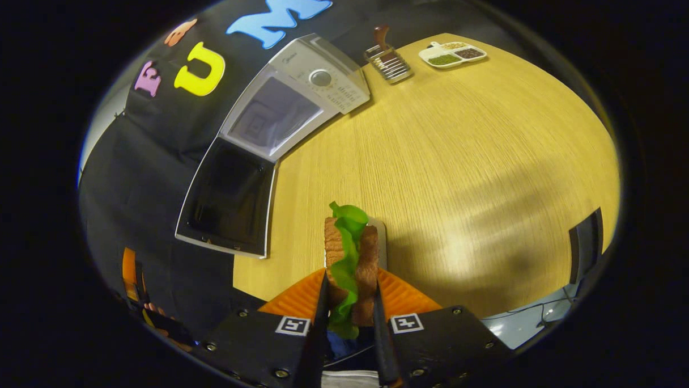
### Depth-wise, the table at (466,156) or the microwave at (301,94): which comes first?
the table

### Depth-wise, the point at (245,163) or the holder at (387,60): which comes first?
the holder at (387,60)

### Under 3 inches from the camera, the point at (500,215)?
no

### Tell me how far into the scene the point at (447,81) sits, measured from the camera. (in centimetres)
24 centimetres

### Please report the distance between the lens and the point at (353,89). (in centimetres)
33 centimetres

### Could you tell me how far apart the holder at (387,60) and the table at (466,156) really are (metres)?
0.30 metres

